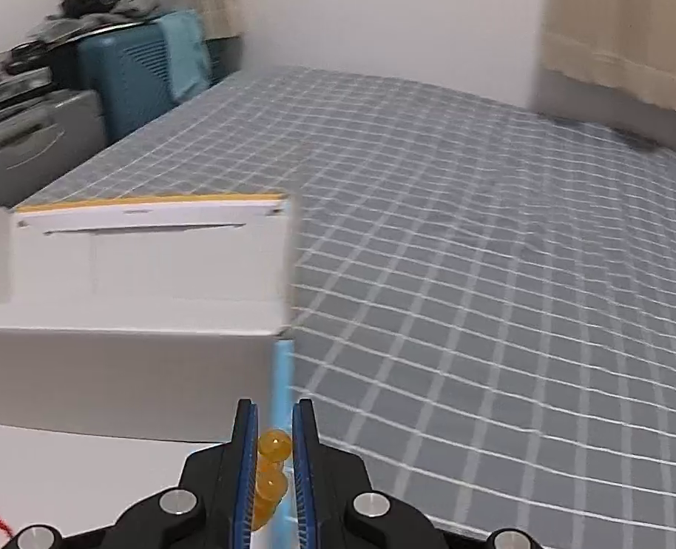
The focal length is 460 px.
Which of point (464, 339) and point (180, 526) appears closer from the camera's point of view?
point (180, 526)

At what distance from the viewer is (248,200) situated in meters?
0.492

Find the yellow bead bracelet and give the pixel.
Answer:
(271,473)

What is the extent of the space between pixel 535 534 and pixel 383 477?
0.130m

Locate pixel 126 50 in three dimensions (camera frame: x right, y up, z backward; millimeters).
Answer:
(-470, 532, -885)

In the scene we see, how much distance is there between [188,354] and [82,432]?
0.486 ft

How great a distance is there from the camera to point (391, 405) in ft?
1.243

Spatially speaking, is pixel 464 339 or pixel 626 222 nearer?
pixel 464 339

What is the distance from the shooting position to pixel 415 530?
0.067 metres

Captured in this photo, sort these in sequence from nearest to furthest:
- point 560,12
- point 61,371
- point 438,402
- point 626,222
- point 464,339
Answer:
point 61,371 → point 438,402 → point 464,339 → point 626,222 → point 560,12

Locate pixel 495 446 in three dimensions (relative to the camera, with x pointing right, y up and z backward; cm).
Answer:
(13.5, -14.0, -34.7)

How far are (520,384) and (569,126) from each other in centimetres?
84.5

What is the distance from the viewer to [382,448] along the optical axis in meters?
0.341

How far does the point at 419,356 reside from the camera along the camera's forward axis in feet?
1.419

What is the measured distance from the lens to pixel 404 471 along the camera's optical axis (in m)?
0.324

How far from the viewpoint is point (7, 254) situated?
443 millimetres

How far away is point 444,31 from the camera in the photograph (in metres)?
1.032

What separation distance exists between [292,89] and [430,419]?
0.958 meters
